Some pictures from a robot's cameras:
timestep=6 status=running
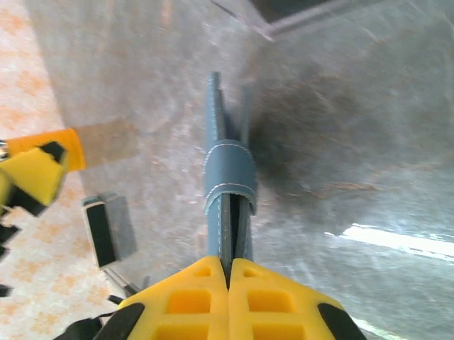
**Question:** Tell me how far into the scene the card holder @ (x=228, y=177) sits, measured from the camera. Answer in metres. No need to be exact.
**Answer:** 0.11

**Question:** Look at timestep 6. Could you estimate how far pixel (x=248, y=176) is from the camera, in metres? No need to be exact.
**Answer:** 0.11

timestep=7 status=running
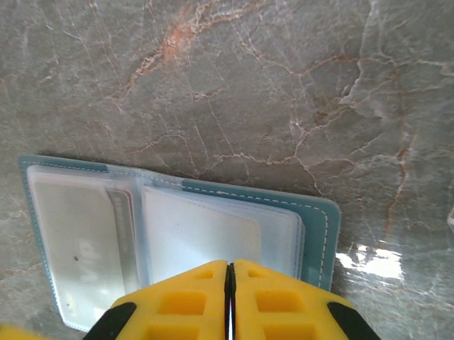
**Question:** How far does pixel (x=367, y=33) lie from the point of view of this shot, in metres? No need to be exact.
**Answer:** 0.08

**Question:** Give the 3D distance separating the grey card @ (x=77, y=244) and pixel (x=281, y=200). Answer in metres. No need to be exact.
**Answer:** 0.11

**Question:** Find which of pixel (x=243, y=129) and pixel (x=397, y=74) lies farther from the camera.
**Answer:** pixel (x=243, y=129)

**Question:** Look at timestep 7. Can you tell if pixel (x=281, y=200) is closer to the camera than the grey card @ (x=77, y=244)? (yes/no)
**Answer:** yes

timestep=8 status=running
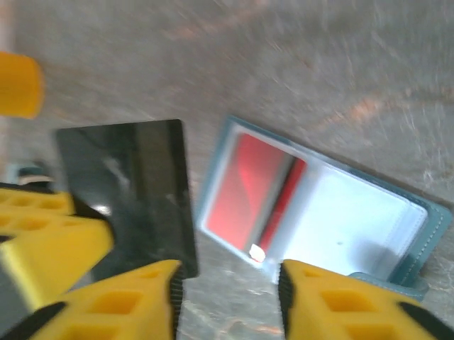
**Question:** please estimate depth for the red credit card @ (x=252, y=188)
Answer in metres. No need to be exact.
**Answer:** 0.21

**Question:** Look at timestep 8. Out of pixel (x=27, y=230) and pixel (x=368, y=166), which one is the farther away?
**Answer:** pixel (x=368, y=166)

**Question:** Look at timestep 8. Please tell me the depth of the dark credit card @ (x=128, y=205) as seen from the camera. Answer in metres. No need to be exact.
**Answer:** 0.13

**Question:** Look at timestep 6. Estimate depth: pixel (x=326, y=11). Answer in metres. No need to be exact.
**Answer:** 0.12

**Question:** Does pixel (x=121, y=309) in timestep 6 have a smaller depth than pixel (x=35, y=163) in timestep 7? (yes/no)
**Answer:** yes

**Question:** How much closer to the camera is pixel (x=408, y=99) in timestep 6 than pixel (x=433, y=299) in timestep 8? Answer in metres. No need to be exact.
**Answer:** 0.05

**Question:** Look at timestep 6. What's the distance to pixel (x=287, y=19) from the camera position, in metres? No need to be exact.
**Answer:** 0.14

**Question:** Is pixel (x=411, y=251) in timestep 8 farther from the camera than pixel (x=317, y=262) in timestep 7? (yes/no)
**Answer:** yes

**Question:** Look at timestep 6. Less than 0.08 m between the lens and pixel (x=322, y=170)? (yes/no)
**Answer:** no

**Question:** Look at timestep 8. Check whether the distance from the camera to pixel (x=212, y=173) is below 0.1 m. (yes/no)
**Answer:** no

